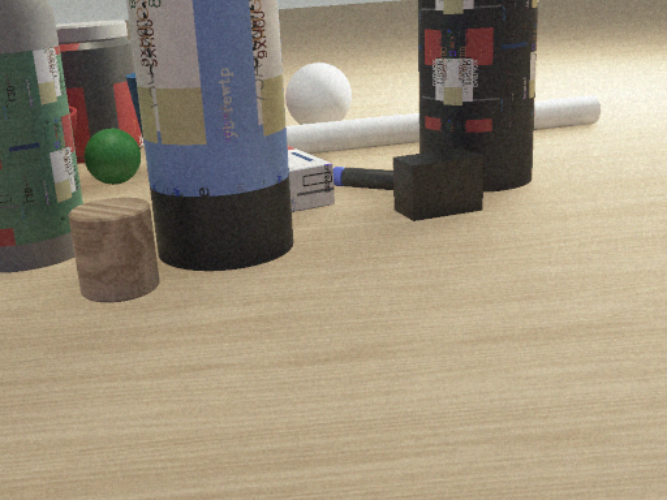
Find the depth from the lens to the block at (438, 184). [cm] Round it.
Depth: 45 cm.
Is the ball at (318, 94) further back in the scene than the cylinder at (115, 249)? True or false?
true
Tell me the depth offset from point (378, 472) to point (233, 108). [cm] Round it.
Point (233, 108) is 14 cm farther back.
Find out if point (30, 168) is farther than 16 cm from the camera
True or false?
true
